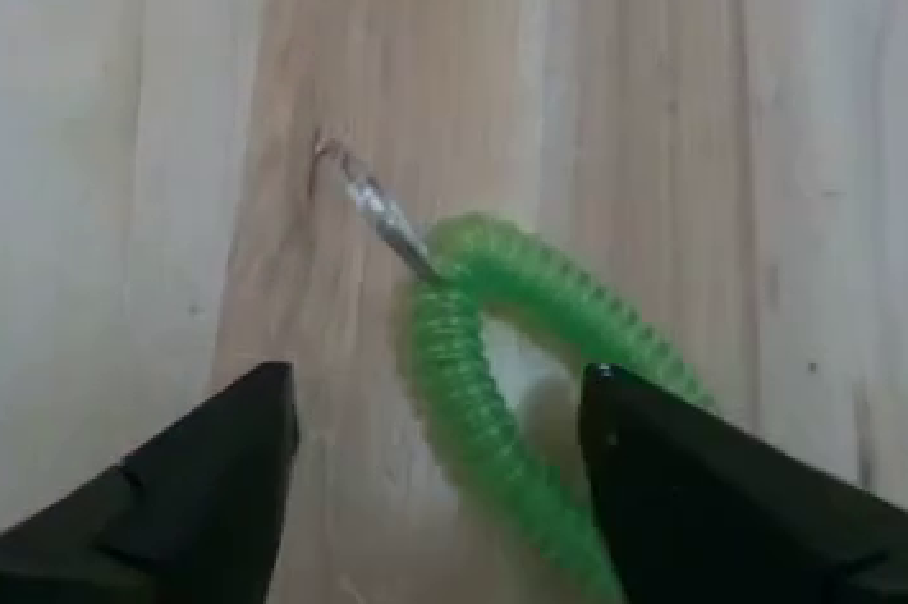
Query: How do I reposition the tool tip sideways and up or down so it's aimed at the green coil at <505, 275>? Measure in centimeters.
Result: Right by 0.9 centimeters, then up by 1.4 centimeters.
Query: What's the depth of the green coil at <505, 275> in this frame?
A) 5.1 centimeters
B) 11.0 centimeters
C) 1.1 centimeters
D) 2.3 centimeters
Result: B
